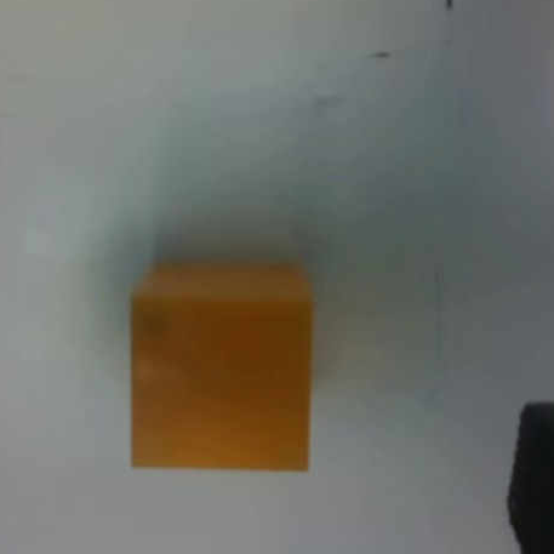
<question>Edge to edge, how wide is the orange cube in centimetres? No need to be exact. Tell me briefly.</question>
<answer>Probably around 4 centimetres.</answer>
